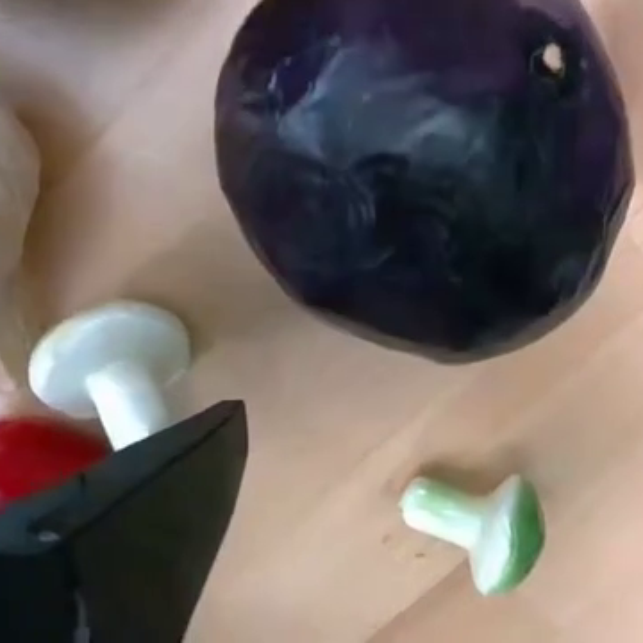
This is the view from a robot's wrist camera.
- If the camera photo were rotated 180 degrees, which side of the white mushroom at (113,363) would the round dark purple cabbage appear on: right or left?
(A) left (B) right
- A
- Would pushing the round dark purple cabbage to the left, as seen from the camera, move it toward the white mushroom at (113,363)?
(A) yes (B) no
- A
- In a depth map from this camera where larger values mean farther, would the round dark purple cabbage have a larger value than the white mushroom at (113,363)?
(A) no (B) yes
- A
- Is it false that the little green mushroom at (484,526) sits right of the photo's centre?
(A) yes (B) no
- B
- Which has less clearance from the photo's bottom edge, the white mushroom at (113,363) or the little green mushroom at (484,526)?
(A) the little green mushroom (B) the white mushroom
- A
